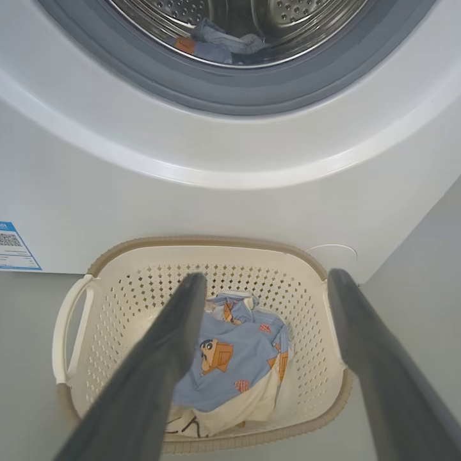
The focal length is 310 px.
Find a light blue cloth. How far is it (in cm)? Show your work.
Location: (242, 340)
Edge pixels: (218, 406), (256, 308)
Size in the image = √((256 - 218)² + (406 - 308)²) = 105 px
Real size ≈ 13.6 cm
Depth = focal length · real size / size in the image = 310 · 13.6 / 105 = 40.2 cm
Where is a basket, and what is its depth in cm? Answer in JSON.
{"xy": [132, 279], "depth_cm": 39.5}
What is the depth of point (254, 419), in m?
0.373
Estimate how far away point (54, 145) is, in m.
0.277
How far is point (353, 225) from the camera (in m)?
0.417
